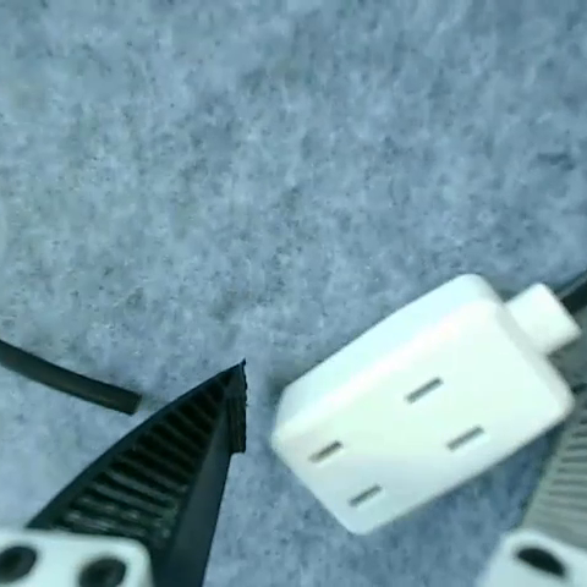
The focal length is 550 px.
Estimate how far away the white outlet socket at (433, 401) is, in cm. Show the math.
Real size ≈ 3.2 cm
Edge pixels: (380, 322), (481, 472)
Size in pixels = √((481 - 380)² + (472 - 322)²) = 181 px
Depth = focal length · real size / size in pixels = 550 · 3.2 / 181 = 9.7 cm
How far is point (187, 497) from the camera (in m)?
0.09
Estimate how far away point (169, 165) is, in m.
0.11
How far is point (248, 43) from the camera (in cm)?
9.4
